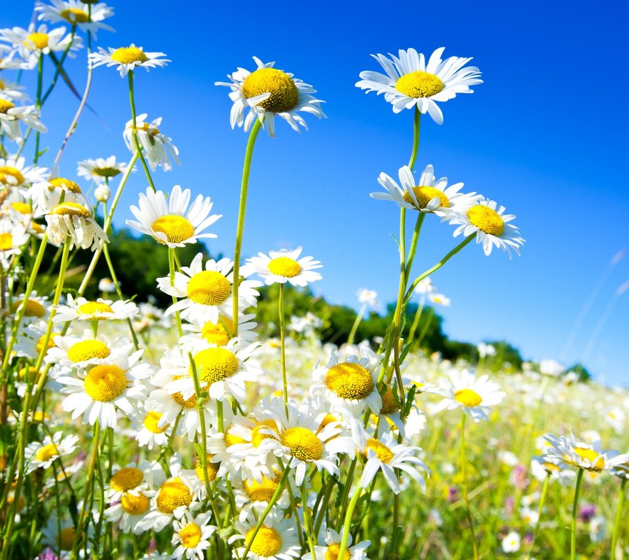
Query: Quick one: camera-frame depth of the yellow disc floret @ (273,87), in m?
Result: 0.289 m
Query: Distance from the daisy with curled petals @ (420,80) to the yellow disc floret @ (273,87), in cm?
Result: 5.8 cm
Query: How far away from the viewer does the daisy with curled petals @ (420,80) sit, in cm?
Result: 31.2 cm
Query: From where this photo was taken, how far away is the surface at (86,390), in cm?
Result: 32.0 cm
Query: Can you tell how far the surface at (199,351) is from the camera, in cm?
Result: 29.7 cm
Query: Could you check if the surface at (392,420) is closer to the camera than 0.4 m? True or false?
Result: true
